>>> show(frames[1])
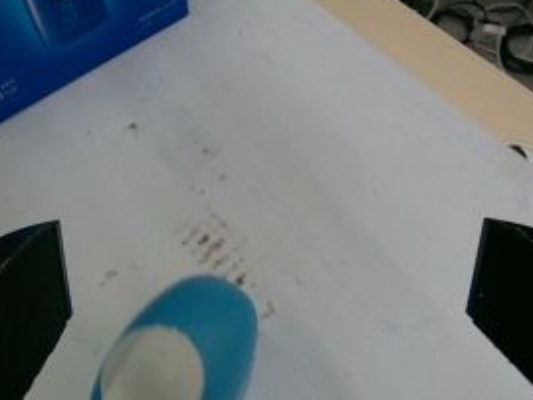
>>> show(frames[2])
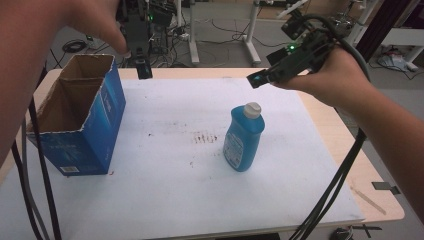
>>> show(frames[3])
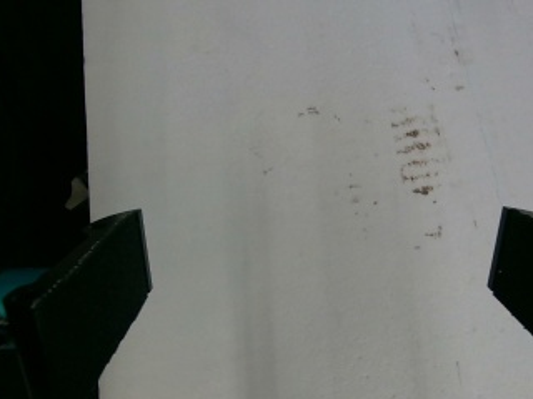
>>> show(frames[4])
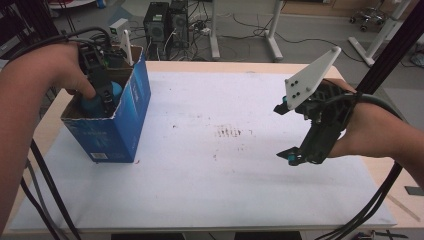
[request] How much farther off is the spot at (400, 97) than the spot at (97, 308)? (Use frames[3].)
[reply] About 21 centimetres
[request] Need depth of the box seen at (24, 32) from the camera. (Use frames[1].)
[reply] About 35 centimetres
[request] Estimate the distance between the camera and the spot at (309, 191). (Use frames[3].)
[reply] About 26 centimetres
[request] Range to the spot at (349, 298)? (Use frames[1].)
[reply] About 34 centimetres
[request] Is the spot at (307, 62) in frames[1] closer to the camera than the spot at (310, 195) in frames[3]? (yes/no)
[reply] No
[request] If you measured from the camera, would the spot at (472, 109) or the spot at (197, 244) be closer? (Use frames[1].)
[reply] The spot at (197, 244)
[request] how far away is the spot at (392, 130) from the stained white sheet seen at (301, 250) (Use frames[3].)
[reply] About 12 centimetres
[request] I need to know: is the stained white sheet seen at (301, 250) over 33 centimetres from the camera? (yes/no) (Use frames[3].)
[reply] No
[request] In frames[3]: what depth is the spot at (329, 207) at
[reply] About 26 centimetres
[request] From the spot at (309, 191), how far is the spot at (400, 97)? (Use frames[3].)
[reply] About 11 centimetres
